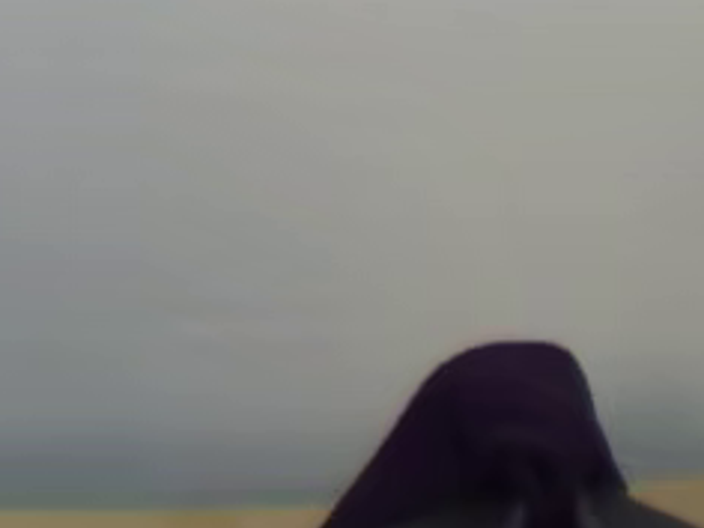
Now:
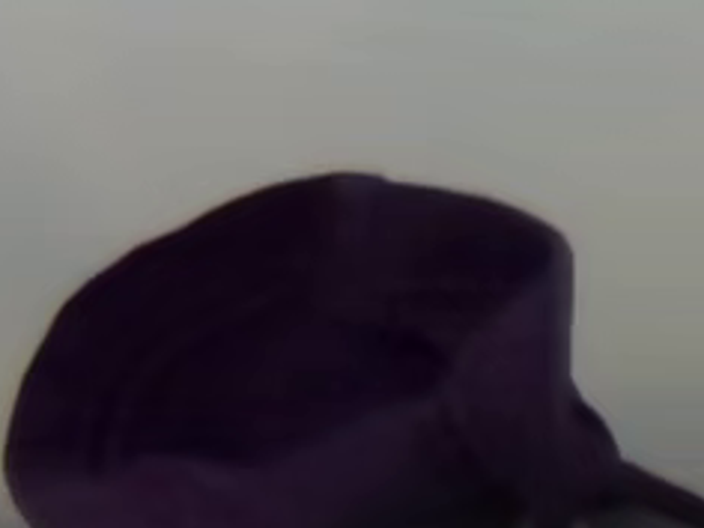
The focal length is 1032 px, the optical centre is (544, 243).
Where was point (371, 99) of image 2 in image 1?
out of view
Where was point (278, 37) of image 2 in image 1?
out of view
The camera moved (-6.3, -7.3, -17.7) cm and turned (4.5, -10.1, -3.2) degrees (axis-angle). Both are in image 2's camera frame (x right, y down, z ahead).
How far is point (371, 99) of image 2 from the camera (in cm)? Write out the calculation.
In image 1: out of view, so can't triangulate
Estimated depth ≈ 57.4 cm
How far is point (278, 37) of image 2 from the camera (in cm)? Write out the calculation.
In image 1: out of view, so can't triangulate
Estimated depth ≈ 54.1 cm
